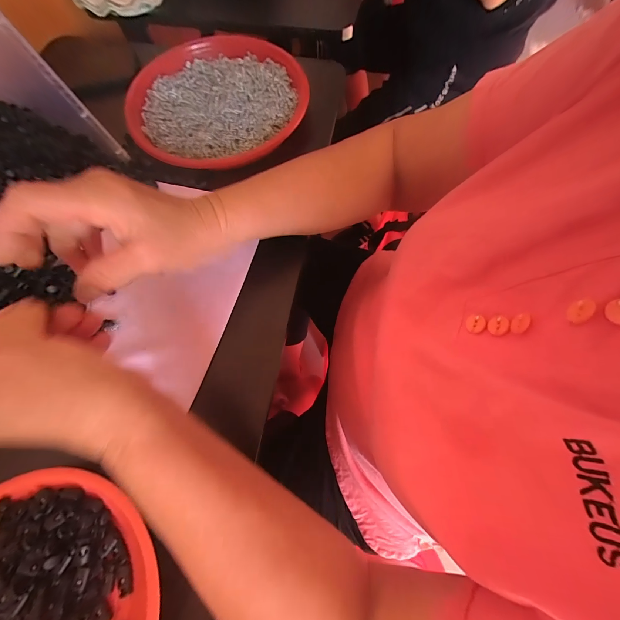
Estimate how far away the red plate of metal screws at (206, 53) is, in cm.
37.8
